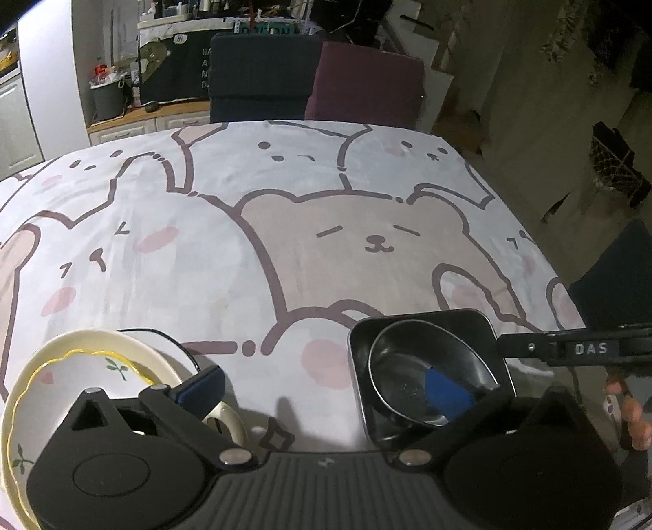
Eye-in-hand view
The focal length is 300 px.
Q: please estimate depth for the floral plate located at (82,374)
Roughly is fine. Answer in a sentence.
A: The depth is 162 mm.
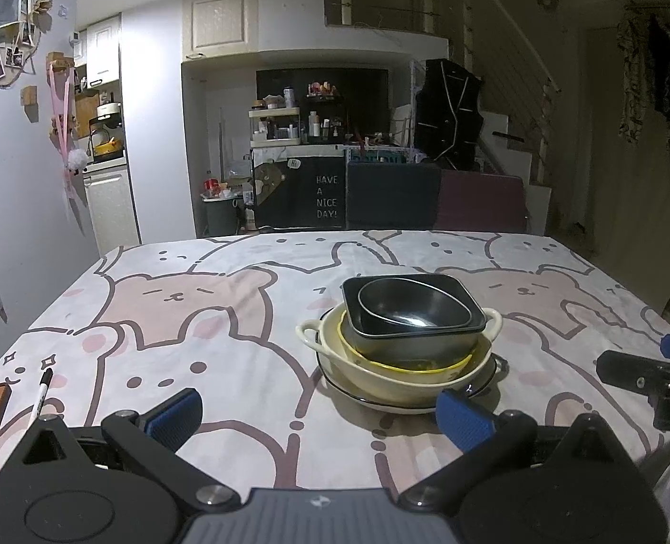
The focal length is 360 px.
Q: please estimate depth for the surface at (85,512)
Roughly is fine. Answer in a sentence.
A: The depth is 40 mm.
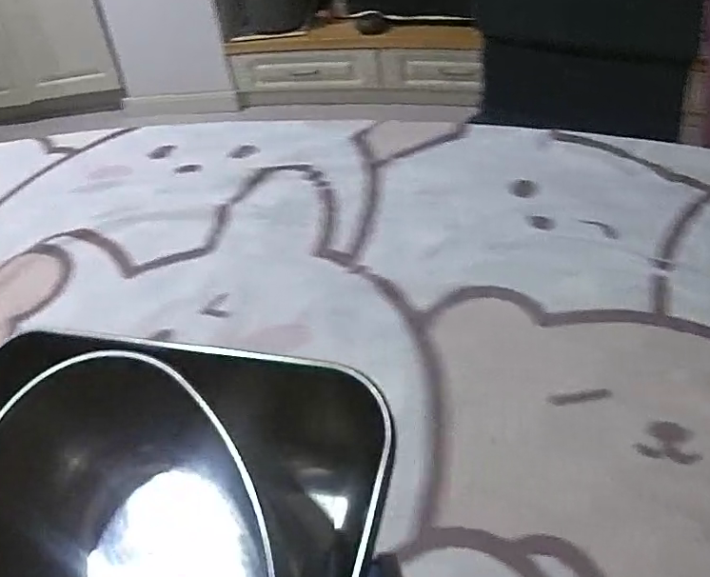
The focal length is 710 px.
Q: please estimate depth for the surface at (502,264)
Roughly is fine. Answer in a sentence.
A: The depth is 488 mm.
